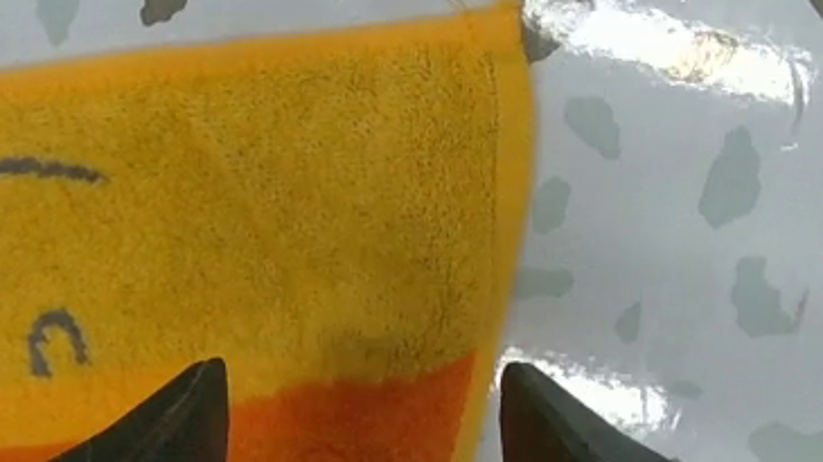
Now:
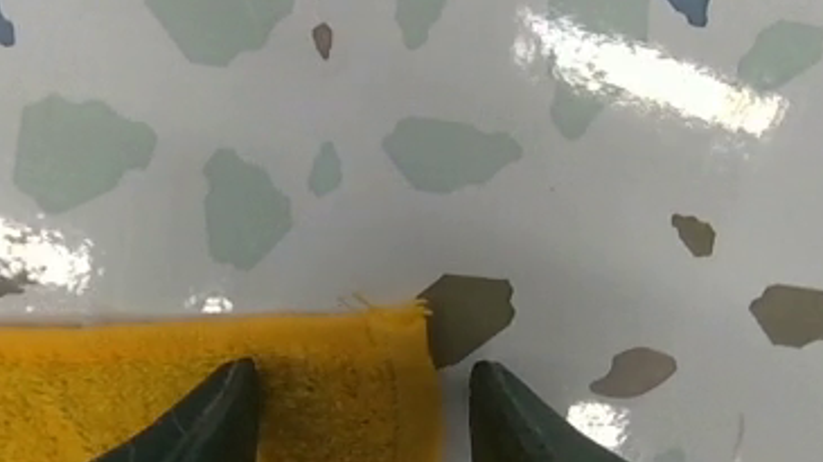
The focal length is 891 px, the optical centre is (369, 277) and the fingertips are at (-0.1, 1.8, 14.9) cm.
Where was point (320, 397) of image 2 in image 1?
[432, 86]
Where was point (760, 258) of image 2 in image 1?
out of view
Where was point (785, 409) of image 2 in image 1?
out of view
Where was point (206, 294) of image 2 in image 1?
[329, 1]
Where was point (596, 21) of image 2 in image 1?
out of view
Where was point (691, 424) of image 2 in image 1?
[754, 102]
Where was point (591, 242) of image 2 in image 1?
out of view
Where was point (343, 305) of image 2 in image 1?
[447, 4]
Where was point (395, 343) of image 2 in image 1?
[492, 40]
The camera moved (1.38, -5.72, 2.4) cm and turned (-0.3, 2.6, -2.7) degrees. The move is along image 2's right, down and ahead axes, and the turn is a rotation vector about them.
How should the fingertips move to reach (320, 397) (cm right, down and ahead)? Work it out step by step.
Same point in image 1: (432, 86)
Lens distortion: small
Corrected for the turn = (432, 86) rotated by (0.3, -2.6, 2.7) degrees = (401, 84)
Shift in y = 84 - 397 = -313 px
Pixels from centre = 84 - 277 = -193 px
Depth = (focal length * move down - pixels from centre * move ahead) / shift = (891 * (-5.72) - (-193) * 2.4) / (-313) = (-5096.52 - (-463.2)) / (-313) = -4633.32 / (-313) = 14.8 cm
Right of the camera = (x - centre x) * depth / focal length = (320 - 369) * 14.8 / 891 = -0.8 cm
Down from the camera = (y - centre y) * depth / focal length = (397 - 277) * 14.8 / 891 = 2.0 cm
Offset = (right, down, depth) - fingertips = (-0.8, 2.0, 14.8) - (-0.1, 1.8, 14.9) = (-0.7, 0.2, -0.1) cm
Would the fingertips close on that exact spot? yes
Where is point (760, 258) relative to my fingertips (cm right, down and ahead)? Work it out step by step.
Same point in image 1: out of view, so can't triangulate
Estimated depth ≈ 14.3 cm
Right of the camera = (x - centre x) * depth / focal length = (760 - 369) * 14.3 / 891 = 6.3 cm
Down from the camera = (y - centre y) * depth / focal length = (258 - 277) * 14.3 / 891 = -0.3 cm
Offset = (right, down, depth) - fingertips = (6.3, -0.3, 14.3) - (-0.1, 1.8, 14.9) = (6.4, -2.1, -0.6) cm
Would the fingertips close on that exact spot? no
